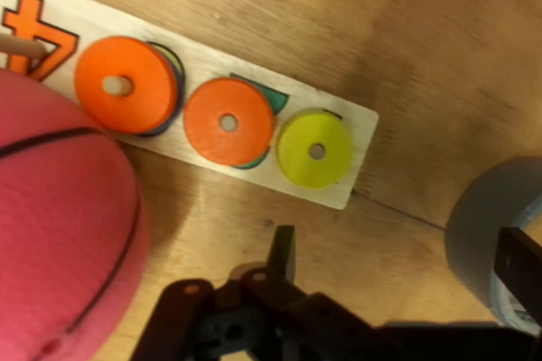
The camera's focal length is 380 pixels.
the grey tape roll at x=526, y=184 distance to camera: 18.7 cm.
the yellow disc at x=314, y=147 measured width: 3.5 cm.
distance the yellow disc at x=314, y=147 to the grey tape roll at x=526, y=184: 10.7 cm.
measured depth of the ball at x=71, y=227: 10.6 cm.
